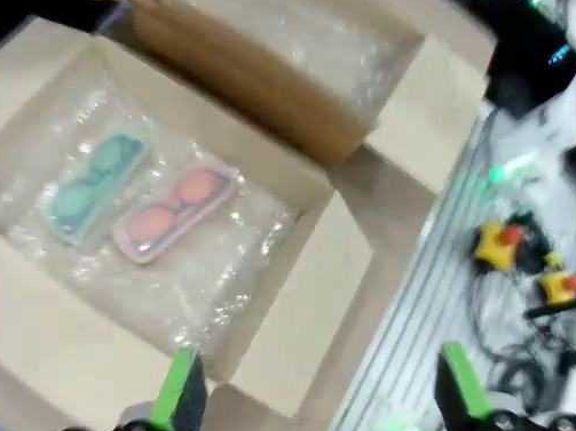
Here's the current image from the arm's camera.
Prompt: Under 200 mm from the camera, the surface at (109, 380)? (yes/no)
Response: No

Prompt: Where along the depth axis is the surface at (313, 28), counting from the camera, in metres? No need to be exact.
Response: It's roughly 0.65 m from the lens.

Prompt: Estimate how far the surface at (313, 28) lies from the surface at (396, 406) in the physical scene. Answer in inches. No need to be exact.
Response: My estimate is 26 in.

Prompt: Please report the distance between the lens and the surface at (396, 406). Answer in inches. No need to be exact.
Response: 25 in.

